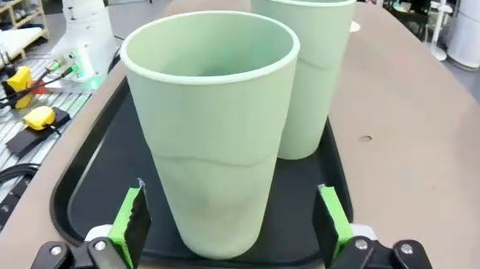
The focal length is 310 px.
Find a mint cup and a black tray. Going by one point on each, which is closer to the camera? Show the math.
Mint cup: at (200, 126), depth ~ 12.6 cm
Black tray: at (114, 155), depth ~ 30.8 cm
Comparison: 12.6 < 30.8
Closer: mint cup
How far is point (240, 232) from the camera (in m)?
0.195
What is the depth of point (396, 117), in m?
0.352
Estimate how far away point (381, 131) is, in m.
0.330
